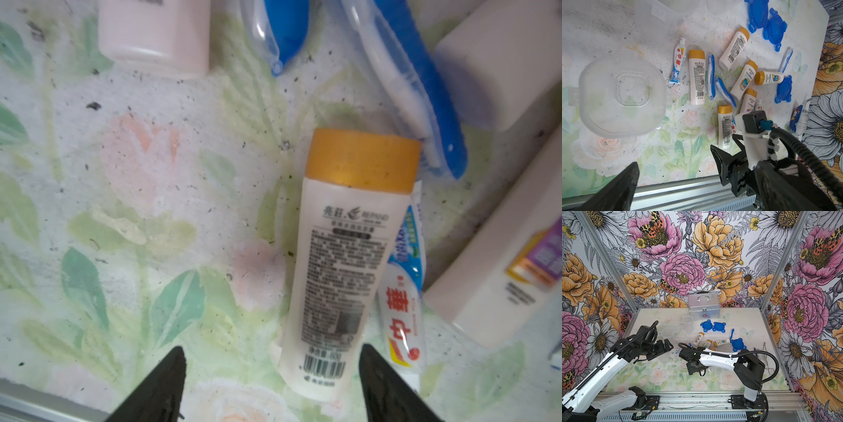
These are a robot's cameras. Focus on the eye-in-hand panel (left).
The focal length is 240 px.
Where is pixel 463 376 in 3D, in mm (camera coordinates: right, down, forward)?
(112, 95, 146)

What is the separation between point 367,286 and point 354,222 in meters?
0.028

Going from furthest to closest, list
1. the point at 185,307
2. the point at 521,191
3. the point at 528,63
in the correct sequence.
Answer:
the point at 185,307 → the point at 521,191 → the point at 528,63

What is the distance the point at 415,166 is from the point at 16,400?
264mm

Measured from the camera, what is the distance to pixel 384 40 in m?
0.092

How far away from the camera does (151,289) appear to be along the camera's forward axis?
0.129 metres

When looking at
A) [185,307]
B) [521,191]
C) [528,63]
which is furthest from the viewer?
[185,307]

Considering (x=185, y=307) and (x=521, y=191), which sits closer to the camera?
(x=521, y=191)

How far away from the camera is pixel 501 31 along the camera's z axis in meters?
0.084

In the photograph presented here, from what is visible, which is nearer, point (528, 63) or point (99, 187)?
point (528, 63)

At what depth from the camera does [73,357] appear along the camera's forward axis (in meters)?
0.138

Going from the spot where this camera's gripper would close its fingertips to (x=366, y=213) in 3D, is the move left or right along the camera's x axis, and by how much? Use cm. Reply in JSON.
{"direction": "right", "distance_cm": 3.5}

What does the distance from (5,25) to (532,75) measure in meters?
0.206

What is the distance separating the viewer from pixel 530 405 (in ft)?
0.501

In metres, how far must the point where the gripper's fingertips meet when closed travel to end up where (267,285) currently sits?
0.040

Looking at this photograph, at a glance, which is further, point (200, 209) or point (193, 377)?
point (193, 377)

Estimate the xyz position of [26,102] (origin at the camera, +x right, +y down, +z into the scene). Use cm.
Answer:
(-11.7, -4.7, 10.6)

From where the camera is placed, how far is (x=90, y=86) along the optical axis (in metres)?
0.105

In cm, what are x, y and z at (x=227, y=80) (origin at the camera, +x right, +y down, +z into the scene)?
(-2.4, -5.4, 10.6)

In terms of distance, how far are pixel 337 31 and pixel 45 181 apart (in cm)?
15.3

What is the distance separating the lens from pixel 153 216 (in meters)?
0.119

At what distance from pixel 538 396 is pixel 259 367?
176 millimetres

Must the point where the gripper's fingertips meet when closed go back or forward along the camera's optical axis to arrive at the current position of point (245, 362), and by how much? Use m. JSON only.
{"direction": "forward", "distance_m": 0.048}

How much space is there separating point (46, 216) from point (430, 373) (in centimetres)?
23.4

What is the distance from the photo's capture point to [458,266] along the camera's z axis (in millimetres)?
117

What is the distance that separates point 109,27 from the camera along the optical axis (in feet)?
0.255

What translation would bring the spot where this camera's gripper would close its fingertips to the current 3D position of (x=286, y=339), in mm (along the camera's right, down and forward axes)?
(6, 7, 25)
